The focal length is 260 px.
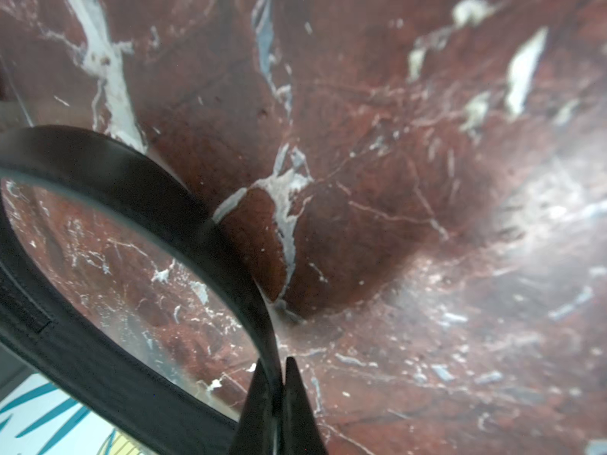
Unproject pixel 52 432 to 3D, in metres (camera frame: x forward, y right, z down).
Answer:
(0.406, -0.444, 0.340)

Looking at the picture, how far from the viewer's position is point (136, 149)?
9.1cm

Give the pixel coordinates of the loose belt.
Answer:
(137, 176)

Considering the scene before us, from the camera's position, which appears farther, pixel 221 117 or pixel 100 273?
pixel 100 273

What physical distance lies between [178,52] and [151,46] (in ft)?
0.03

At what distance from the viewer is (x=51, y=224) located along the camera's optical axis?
14.4cm

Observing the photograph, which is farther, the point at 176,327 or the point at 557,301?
the point at 176,327

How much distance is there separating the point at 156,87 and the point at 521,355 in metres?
0.13

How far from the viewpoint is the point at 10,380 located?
1.092ft

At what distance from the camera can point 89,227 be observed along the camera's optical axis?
0.13m

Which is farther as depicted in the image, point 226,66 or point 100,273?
point 100,273

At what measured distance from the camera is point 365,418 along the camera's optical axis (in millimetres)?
121

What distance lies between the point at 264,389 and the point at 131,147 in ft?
0.31

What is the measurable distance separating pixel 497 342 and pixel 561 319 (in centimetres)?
1.5

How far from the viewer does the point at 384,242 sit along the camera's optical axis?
0.08m

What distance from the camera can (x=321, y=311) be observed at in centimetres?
9.8

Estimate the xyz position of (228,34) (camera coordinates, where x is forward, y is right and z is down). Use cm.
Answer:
(6.2, -1.9, -4.6)

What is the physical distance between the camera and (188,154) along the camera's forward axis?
84mm
